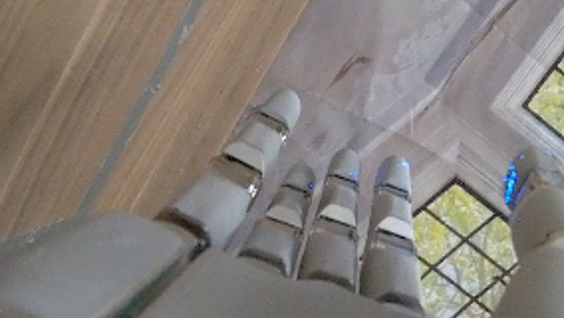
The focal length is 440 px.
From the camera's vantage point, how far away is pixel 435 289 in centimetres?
63.5

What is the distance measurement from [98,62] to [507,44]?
1.613 ft

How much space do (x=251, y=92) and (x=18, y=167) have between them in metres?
0.36

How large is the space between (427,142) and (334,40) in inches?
7.24

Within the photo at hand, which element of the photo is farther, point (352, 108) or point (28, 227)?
point (352, 108)

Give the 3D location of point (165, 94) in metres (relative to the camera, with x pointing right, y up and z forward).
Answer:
(-0.092, 0.049, 0.394)

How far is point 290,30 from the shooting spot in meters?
0.61

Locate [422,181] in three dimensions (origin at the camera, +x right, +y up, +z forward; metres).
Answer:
(0.204, -0.030, 0.607)

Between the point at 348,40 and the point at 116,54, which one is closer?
the point at 116,54

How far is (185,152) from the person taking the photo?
1.749ft

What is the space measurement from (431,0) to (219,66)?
304 millimetres

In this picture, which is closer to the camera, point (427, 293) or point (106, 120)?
point (106, 120)

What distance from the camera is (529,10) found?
536 mm

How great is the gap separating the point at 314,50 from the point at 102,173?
0.34 m

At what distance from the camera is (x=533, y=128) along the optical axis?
55.5cm

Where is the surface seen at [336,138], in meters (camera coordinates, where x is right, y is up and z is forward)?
(0.082, 0.027, 0.627)

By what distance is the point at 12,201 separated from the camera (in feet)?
0.99

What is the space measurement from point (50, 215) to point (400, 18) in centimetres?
45.4

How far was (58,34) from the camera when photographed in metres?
0.25

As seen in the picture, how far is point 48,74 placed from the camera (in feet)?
0.85

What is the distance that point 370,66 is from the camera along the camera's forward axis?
60.2 cm
